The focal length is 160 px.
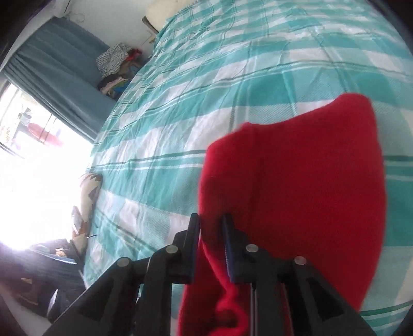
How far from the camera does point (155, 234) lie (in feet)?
0.812

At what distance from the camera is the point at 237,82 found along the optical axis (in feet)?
0.833

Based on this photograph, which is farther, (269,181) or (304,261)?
(269,181)

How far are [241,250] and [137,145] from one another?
15.69 inches

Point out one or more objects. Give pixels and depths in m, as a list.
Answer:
- red sweater (297, 186): 0.120 m

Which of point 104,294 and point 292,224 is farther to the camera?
point 292,224

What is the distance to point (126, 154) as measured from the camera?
16.74 inches

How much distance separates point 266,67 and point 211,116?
142 millimetres

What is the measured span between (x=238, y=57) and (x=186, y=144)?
0.260 metres

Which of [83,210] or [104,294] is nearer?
[104,294]

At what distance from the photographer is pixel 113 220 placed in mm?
348

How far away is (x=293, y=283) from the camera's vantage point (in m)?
0.054

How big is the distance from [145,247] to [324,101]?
0.362m

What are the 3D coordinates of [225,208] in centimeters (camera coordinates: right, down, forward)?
(1.2, 2.4, 12.1)

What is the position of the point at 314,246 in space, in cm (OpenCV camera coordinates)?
(8.6, 5.6, 9.9)

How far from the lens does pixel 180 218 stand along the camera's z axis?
8.89 inches

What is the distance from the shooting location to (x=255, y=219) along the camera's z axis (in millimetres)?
127

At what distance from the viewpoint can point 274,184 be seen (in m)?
0.130
